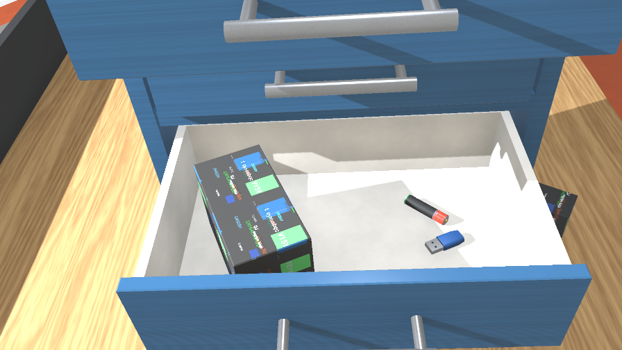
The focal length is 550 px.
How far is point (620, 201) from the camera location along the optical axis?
83.4 cm

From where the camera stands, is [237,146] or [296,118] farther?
[237,146]

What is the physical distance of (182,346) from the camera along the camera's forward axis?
1.413 feet

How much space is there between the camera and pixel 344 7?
0.304 m

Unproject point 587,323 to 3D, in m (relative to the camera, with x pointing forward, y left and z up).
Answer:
(0.692, -0.345, -0.185)

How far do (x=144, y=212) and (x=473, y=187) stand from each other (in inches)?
21.37

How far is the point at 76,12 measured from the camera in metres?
0.308

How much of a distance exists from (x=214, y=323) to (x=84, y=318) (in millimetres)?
419

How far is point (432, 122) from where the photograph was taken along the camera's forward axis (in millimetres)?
530

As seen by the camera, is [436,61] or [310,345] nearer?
[436,61]

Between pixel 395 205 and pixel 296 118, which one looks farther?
pixel 395 205

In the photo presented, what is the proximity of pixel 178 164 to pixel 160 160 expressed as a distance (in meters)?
0.042

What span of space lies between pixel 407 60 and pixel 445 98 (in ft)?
0.503

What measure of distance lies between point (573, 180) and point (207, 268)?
24.86 inches

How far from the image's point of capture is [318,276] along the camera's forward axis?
1.240 ft

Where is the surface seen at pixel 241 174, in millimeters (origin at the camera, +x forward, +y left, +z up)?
(469, 58, 0)

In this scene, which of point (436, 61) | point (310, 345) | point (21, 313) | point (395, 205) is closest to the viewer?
point (436, 61)

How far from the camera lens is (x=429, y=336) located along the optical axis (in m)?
0.416

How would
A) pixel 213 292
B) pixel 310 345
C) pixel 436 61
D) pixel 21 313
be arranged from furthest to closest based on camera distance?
pixel 21 313, pixel 310 345, pixel 213 292, pixel 436 61

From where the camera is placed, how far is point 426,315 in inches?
15.61

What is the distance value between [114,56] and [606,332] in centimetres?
65.0

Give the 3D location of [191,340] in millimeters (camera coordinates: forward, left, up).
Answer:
(424, 92, -127)

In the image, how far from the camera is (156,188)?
0.920 m
